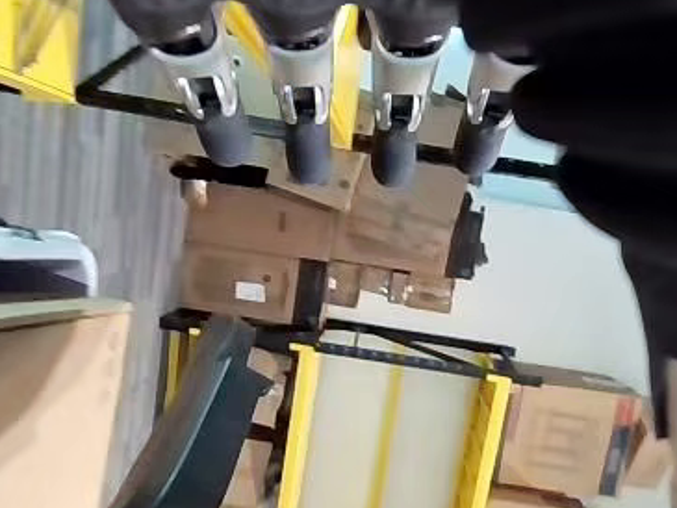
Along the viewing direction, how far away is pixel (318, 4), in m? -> about 0.086 metres
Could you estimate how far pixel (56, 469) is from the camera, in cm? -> about 49.7 centimetres
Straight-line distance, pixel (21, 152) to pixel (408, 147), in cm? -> about 129.1 centimetres
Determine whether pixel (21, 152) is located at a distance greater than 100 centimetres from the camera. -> yep
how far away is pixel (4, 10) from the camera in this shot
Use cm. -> about 86.9 centimetres
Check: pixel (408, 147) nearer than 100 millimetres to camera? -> nope
